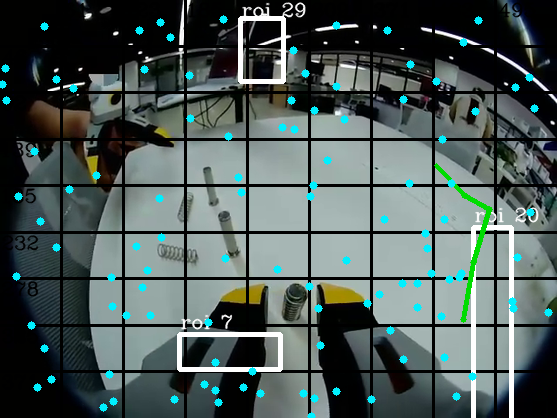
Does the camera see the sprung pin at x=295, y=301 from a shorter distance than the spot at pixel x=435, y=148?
yes
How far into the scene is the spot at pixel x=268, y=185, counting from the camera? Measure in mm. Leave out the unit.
312
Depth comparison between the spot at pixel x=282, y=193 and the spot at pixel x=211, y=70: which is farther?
spot at pixel x=211, y=70
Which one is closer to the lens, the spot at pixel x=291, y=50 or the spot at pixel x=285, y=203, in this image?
spot at pixel x=285, y=203
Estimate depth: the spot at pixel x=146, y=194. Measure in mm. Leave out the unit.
278
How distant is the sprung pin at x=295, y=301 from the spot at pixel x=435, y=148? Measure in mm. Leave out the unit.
1044
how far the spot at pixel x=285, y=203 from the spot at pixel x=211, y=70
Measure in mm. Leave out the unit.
721
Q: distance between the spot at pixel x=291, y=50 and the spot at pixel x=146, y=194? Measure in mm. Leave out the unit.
6632
